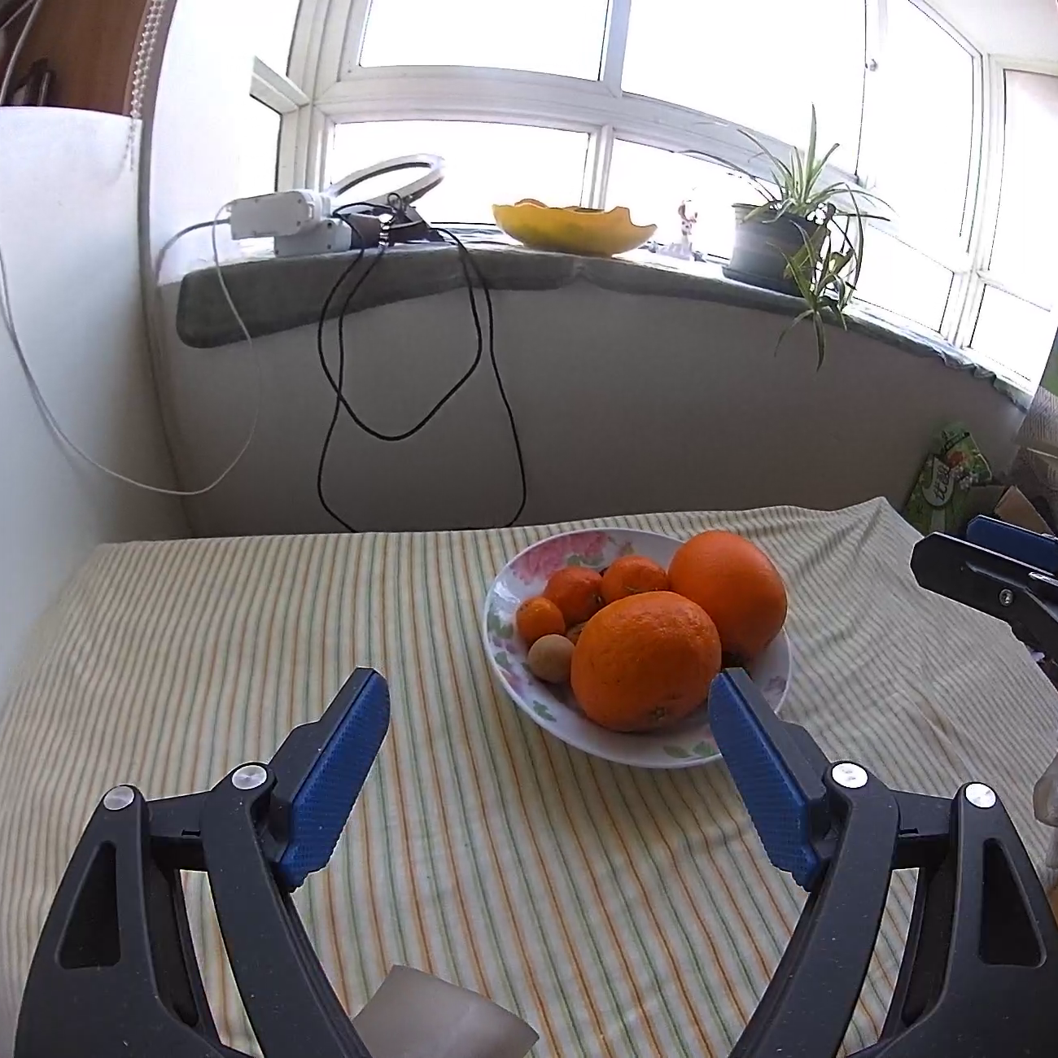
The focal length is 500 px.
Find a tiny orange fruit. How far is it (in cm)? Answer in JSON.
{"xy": [633, 574], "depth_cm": 26.6}
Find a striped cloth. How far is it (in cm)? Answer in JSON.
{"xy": [615, 905], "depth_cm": 17.0}
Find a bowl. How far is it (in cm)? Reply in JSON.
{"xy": [597, 233], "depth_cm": 45.5}
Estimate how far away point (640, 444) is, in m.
0.596
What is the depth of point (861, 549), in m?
0.409
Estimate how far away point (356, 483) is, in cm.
53.5
